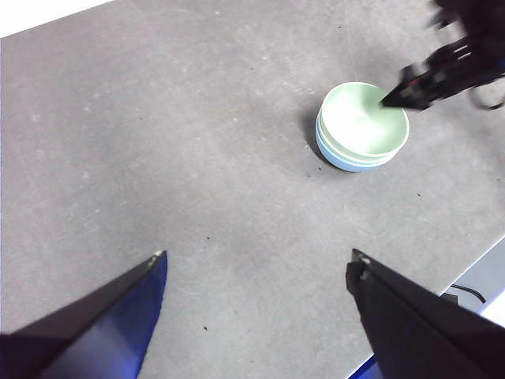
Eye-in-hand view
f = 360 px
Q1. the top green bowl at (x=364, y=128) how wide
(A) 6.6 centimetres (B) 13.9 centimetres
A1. B

